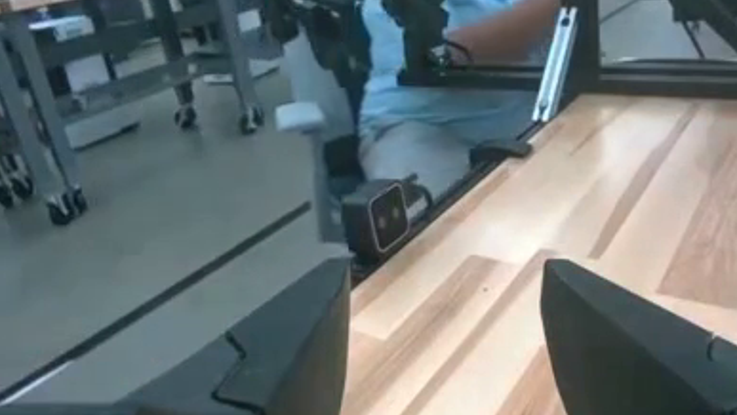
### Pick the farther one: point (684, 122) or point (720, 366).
Point (684, 122)

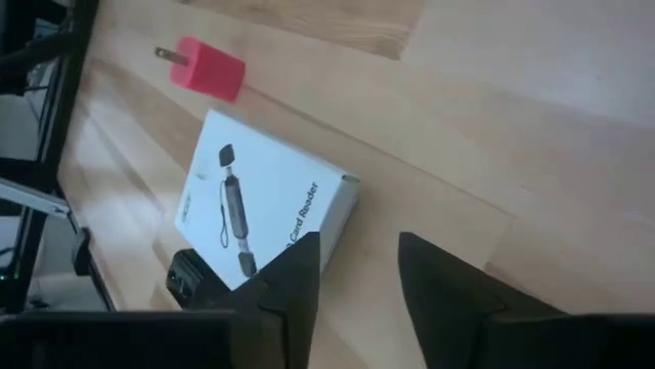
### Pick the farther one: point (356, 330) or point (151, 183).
Point (151, 183)

